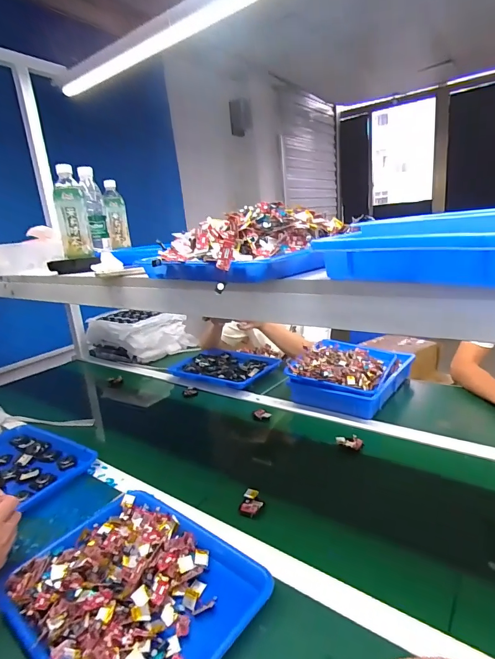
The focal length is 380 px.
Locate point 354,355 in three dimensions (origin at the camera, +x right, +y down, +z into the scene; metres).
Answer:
(0.310, 0.076, 1.113)

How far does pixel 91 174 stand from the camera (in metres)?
0.862

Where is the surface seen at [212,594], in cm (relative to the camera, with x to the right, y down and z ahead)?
(-4.7, 35.4, 51.1)

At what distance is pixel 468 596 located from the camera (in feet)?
1.559

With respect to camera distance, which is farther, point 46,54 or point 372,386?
point 46,54

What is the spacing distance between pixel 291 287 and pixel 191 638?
432 millimetres

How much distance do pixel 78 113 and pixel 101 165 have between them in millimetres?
189

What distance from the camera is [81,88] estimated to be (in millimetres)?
1415

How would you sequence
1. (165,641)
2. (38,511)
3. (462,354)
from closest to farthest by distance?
1. (165,641)
2. (38,511)
3. (462,354)

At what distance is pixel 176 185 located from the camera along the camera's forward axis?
2233 mm

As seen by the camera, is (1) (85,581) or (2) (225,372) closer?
(1) (85,581)

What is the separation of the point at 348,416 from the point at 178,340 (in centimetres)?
75.5

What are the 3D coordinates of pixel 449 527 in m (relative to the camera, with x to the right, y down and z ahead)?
(0.382, 0.375, 0.723)

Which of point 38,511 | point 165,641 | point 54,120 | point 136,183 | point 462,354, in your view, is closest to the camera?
point 165,641

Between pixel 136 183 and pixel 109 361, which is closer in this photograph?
pixel 109 361

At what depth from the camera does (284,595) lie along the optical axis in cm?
48.8

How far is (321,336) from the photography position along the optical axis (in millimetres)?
1273

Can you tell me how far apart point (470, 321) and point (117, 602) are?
0.547 metres

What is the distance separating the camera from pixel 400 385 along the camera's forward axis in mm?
1034

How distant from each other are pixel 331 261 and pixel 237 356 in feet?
3.056

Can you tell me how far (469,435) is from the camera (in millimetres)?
917

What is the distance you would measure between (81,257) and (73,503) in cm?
49.0

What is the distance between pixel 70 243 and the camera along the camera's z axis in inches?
30.73
